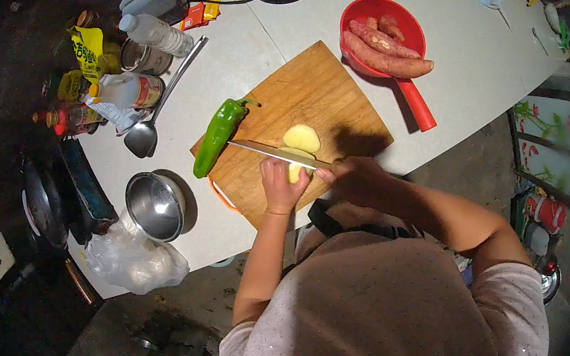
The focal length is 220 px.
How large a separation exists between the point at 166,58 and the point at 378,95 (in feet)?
1.686

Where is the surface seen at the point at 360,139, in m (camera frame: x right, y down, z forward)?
(0.165, -0.085, 0.453)

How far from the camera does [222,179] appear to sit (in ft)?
1.667

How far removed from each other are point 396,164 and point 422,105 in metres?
0.174

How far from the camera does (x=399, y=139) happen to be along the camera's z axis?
45.5 cm

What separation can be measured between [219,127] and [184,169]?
0.578 feet

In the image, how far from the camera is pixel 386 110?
1.458 feet

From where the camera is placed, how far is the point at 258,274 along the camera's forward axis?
365 mm

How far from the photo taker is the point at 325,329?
169 millimetres

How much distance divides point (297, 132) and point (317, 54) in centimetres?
18.0

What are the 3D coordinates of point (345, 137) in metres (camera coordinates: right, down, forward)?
(0.130, -0.088, 0.453)

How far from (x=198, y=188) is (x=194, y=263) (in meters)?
0.260

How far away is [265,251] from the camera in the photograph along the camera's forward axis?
39.2 cm

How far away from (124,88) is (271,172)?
1.215ft

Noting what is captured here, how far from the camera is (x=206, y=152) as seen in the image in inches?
17.99

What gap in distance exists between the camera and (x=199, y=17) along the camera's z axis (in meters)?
0.398

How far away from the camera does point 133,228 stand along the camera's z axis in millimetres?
505

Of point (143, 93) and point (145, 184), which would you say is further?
point (145, 184)

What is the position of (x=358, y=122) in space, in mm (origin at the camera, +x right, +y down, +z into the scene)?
(157, -119, 438)
